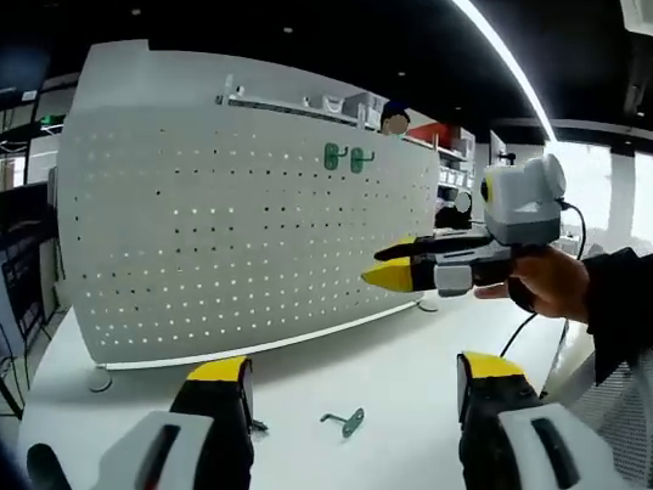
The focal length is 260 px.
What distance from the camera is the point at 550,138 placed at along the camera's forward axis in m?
3.09

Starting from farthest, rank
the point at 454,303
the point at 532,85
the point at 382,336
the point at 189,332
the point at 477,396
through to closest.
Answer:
the point at 532,85
the point at 454,303
the point at 382,336
the point at 189,332
the point at 477,396

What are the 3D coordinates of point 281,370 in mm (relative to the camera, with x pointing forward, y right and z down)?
(356, -72, 190)

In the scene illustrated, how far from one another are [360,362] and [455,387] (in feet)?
0.51

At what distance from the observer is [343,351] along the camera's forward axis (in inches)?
16.15

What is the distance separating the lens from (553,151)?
131.07 inches

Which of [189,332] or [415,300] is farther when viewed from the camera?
[415,300]

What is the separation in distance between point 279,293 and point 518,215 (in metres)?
0.34

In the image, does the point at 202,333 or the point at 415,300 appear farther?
the point at 415,300

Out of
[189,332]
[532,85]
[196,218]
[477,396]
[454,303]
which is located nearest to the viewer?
[477,396]

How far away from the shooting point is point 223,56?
7.011 ft

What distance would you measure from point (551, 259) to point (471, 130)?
17.796ft

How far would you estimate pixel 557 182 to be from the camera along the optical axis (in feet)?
0.44

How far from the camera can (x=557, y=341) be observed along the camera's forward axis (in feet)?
1.16

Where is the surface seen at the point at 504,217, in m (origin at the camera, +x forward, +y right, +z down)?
(0.162, 0.135, -0.021)

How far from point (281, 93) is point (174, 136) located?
2.90 m

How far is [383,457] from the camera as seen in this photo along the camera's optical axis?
0.658ft

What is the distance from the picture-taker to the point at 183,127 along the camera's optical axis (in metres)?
0.27

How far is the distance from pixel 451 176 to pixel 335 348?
13.131 feet

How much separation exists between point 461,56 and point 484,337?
3.27 meters

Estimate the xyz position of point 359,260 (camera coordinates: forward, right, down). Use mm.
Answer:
(470, 60, 29)

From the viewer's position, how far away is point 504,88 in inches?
102.98
